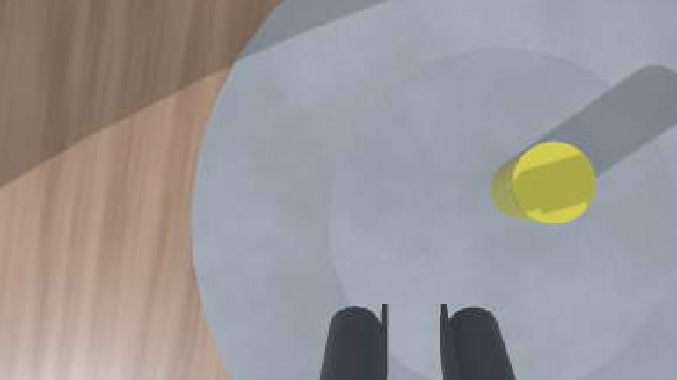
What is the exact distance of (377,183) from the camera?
0.867ft

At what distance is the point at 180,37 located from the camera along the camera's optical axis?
28.0 cm

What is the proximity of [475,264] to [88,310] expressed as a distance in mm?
152

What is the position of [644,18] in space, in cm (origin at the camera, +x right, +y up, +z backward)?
(11.2, 6.3, -24.5)

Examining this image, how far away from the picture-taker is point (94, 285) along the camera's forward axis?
28.2cm

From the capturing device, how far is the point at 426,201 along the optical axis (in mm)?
262

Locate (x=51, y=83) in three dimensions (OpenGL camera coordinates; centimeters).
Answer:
(-11.3, 4.2, -28.6)

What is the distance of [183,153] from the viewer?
0.913ft

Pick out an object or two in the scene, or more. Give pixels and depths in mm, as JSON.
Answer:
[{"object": "cylinder", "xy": [545, 183], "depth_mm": 192}, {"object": "plate", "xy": [412, 222], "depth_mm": 262}]

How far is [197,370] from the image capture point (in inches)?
10.84

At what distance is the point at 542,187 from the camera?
7.58 inches

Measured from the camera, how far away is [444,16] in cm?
25.8
